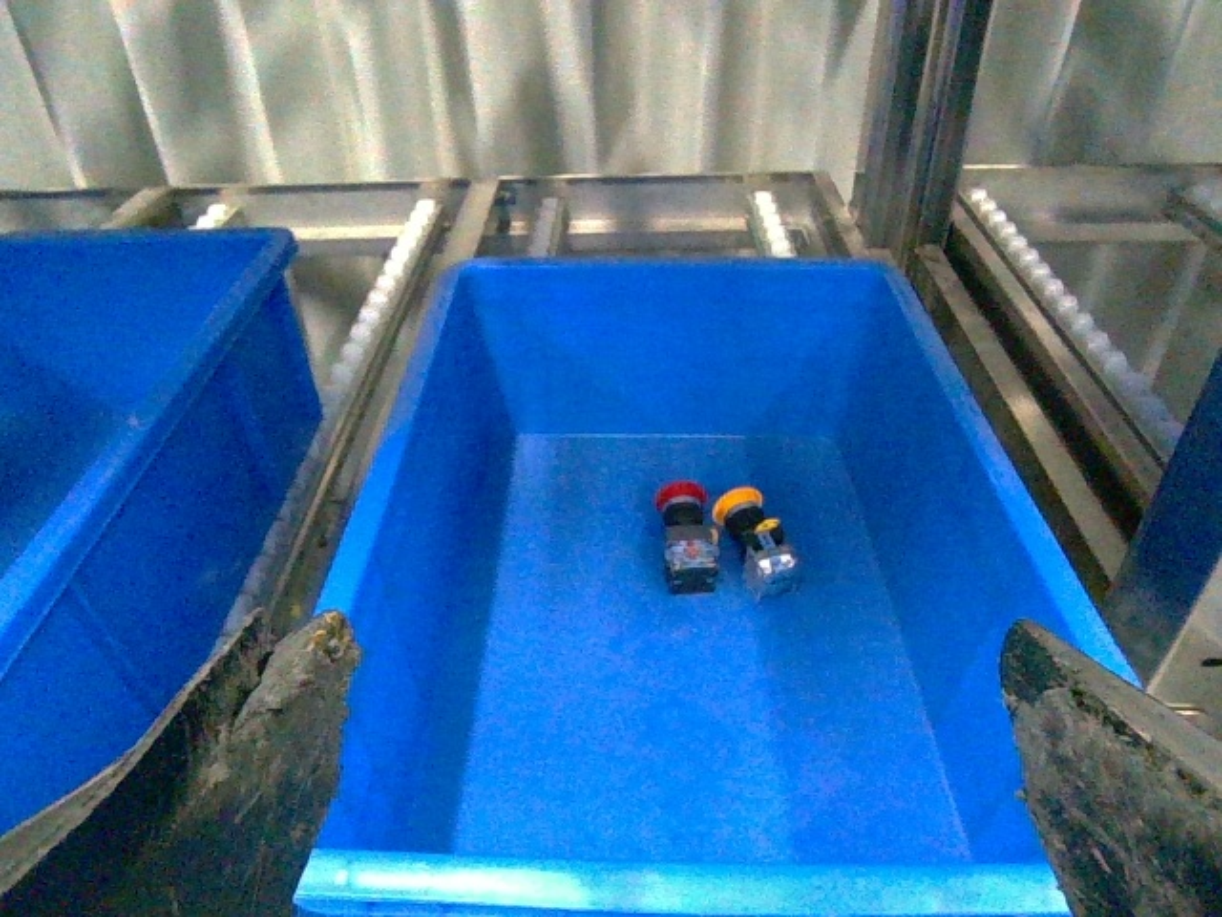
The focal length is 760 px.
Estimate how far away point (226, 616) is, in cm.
52.4
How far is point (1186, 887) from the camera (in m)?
0.07
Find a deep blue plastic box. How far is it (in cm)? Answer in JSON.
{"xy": [579, 736], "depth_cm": 46.8}
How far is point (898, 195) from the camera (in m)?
0.93
